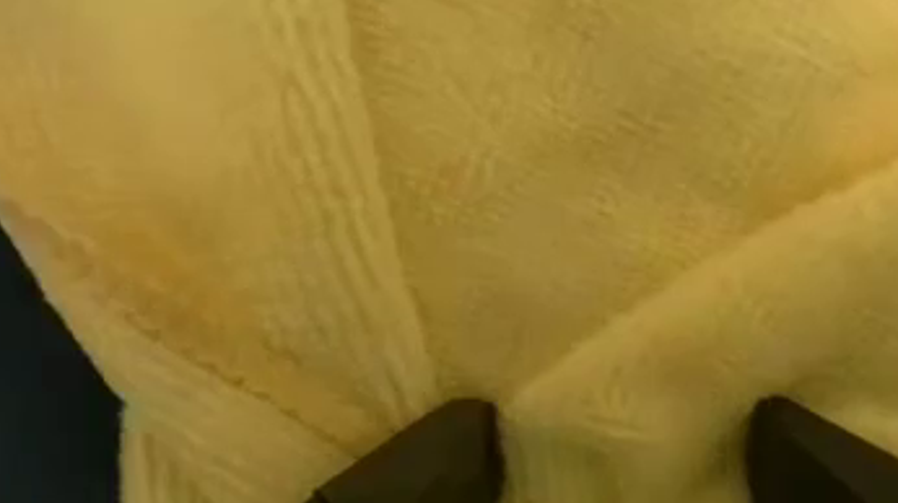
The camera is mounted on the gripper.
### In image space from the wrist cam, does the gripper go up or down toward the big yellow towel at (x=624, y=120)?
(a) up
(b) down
(a) up

